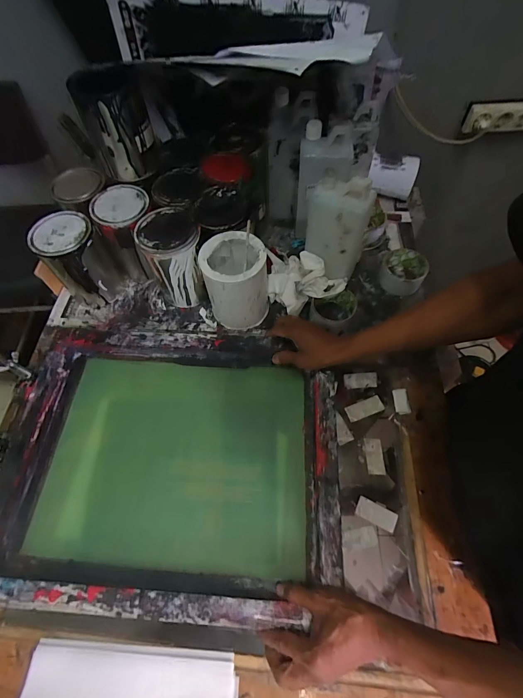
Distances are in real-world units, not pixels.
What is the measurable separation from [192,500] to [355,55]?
64.2cm

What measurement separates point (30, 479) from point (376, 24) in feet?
3.289

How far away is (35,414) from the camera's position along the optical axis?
0.529 meters

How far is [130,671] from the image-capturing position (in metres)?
0.402

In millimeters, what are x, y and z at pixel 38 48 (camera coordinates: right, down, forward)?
(-471, -633, 696)

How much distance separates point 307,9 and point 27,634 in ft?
3.301

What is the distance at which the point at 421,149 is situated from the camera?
0.782 metres

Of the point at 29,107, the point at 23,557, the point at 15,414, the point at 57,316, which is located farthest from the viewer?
the point at 29,107

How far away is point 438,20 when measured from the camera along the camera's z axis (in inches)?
30.03

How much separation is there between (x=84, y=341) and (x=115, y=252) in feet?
0.564

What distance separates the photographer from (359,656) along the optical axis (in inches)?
13.71

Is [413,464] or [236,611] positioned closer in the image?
[236,611]

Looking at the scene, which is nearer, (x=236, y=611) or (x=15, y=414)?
(x=236, y=611)

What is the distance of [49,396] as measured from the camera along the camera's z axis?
551mm

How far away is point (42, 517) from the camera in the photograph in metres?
0.476

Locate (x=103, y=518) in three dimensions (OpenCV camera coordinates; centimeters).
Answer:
(-22.6, 24.1, 47.0)

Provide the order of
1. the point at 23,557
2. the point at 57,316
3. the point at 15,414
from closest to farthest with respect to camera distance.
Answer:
1. the point at 23,557
2. the point at 15,414
3. the point at 57,316

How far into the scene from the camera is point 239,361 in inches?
23.58

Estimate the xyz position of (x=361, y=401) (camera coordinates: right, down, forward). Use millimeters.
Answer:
(169, 88, 557)

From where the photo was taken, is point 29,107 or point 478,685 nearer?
point 478,685

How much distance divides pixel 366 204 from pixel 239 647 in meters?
0.631

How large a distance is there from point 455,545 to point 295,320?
39.8cm

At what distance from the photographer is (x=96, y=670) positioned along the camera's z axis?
40.2 cm
